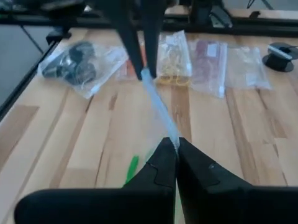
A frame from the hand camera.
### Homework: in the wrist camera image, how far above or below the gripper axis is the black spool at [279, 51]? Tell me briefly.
I'd say 3cm up.

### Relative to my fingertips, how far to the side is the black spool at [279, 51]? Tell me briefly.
26cm right.

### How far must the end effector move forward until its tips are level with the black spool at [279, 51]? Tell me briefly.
The black spool at [279, 51] is 36cm ahead.

